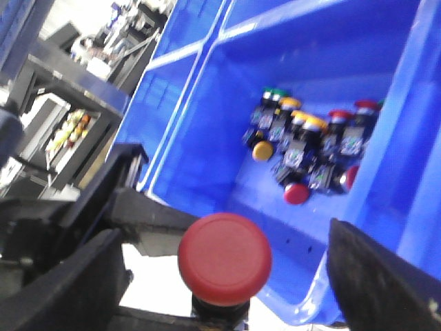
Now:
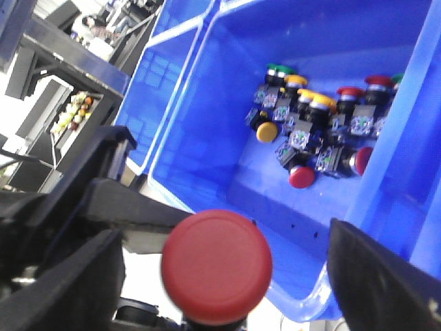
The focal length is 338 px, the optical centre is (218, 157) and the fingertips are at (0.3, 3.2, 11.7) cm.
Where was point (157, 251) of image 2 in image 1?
[168, 252]
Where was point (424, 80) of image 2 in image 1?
[404, 105]
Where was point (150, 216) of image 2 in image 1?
[165, 220]
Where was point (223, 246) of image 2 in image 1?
[230, 242]
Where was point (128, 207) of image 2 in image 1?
[146, 212]
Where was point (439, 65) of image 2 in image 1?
[417, 92]
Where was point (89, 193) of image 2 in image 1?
[113, 199]
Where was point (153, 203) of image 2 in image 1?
[167, 209]
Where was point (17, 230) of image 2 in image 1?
[53, 229]
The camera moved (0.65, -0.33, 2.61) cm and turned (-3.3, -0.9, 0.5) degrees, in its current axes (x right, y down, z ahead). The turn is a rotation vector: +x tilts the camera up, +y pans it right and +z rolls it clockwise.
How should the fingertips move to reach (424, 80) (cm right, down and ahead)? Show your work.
Same point in image 1: (404, 105)
Lens distortion: small
Without the rotation = (404, 105) rotated by (3.3, 0.9, -0.5) degrees = (412, 83)
Disparity in x = 412 - 424 = -12 px
Pixels from centre = 412 - 218 = 194 px
Depth = (focal length * move right - pixels from centre * move ahead) / disparity = (338 * 0.65 - 194 * 2.61) / (-12) = (219.7 - 506.34) / (-12) = -286.64 / (-12) = 23.9 cm
Right of the camera = (x - centre x) * depth / focal length = (424 - 218) * 23.9 / 338 = 14.6 cm
Down from the camera = (y - centre y) * depth / focal length = (80 - 157) * 23.9 / 338 = -5.4 cm
Offset = (right, down, depth) - fingertips = (14.6, -5.4, 23.9) - (0.3, 3.2, 11.7) = (14.3, -8.6, 12.2) cm
If I closed now, would that point be between the fingertips? no
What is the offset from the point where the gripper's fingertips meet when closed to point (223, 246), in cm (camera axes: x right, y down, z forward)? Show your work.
Same point in image 1: (230, 242)
Lens distortion: small
Without the rotation = (230, 242) rotated by (3.3, 0.9, -0.5) degrees = (236, 221)
Disparity in y = 221 - 246 = -25 px
Pixels from centre = 221 - 157 = 64 px
Depth = (focal length * move down - pixels from centre * move ahead) / disparity = (338 * (-0.33) - 64 * 2.61) / (-25) = (-111.54 - 167.04) / (-25) = -278.58 / (-25) = 11.1 cm
Right of the camera = (x - centre x) * depth / focal length = (223 - 218) * 11.1 / 338 = 0.2 cm
Down from the camera = (y - centre y) * depth / focal length = (246 - 157) * 11.1 / 338 = 2.9 cm
Offset = (right, down, depth) - fingertips = (0.2, 2.9, 11.1) - (0.3, 3.2, 11.7) = (-0.1, -0.3, -0.6) cm
If I closed now, would that point be between the fingertips? yes
